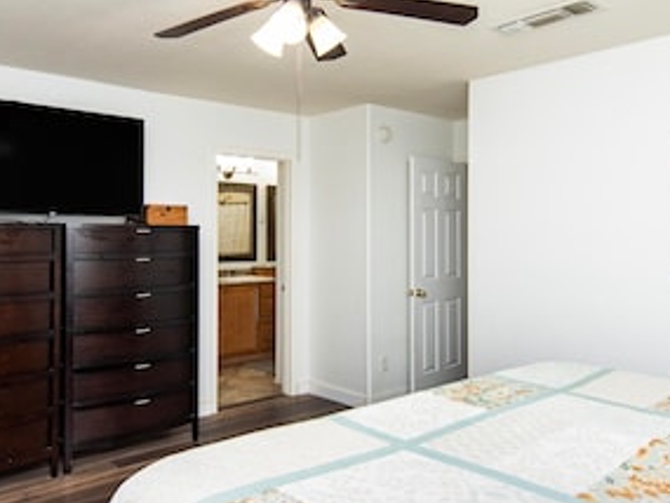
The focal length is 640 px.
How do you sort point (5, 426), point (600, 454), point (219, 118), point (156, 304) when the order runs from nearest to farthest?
point (600, 454)
point (5, 426)
point (156, 304)
point (219, 118)

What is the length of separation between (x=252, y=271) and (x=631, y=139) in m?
4.30

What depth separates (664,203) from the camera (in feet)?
10.5

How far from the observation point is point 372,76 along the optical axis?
388 cm

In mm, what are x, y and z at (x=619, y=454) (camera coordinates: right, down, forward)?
(776, 550, 1780)

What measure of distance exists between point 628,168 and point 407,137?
6.67 ft

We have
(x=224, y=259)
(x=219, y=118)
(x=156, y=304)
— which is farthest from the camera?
(x=224, y=259)

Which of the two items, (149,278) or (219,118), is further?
(219,118)

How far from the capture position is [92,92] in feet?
13.3

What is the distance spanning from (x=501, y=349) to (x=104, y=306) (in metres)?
2.39

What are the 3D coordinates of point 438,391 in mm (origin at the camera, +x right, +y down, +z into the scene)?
(383, 512, 2398)

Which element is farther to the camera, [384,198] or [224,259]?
[224,259]

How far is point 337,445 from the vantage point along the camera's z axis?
1.84 metres

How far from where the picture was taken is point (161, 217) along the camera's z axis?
4178mm

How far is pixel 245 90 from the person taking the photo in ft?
14.0

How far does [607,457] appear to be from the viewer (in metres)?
1.76

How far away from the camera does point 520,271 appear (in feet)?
12.5

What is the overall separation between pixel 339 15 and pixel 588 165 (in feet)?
5.37

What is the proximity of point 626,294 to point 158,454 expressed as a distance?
2830mm

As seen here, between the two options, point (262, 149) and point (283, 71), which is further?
point (262, 149)

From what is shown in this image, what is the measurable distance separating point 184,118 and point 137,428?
6.98 feet

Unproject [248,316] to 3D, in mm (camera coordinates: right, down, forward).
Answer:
(-875, 632, 6416)

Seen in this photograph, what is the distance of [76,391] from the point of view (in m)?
3.62
